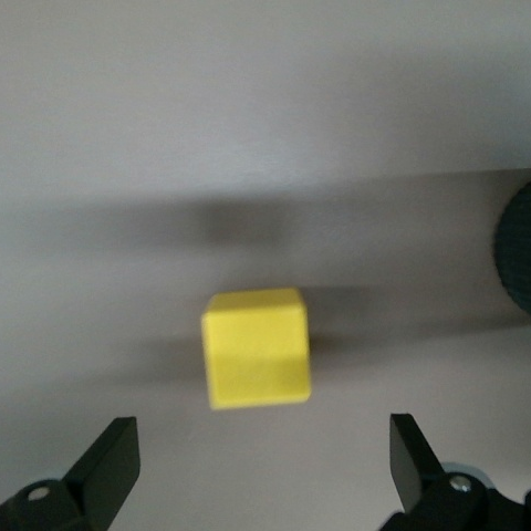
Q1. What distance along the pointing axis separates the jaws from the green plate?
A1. I can't find the green plate in this picture.

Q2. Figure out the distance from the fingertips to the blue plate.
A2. I don't see the blue plate anywhere in the frame.

